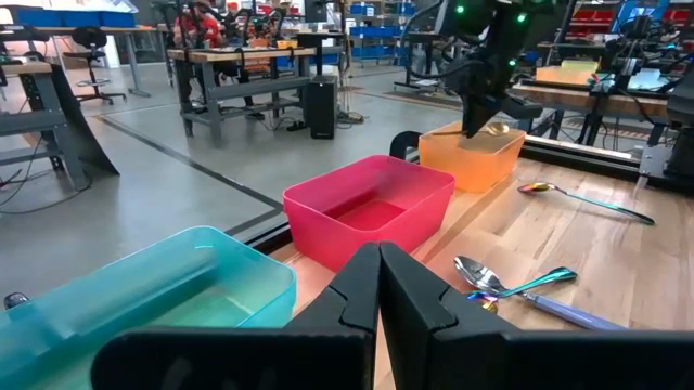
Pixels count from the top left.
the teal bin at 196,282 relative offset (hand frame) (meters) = 0.146 to the left, then 0.121 down, then 0.169 forward
